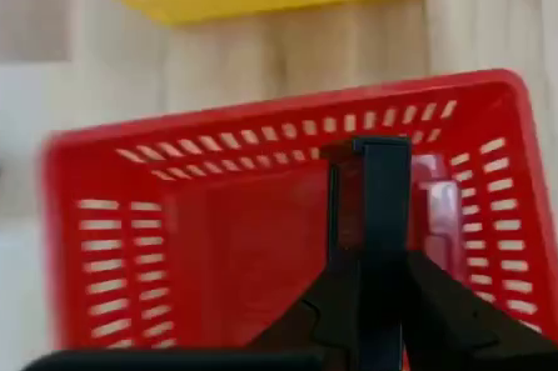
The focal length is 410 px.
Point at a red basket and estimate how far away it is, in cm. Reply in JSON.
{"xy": [187, 194], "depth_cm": 17.7}
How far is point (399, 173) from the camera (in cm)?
10.1
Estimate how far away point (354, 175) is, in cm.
10.5
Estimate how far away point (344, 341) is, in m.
0.061
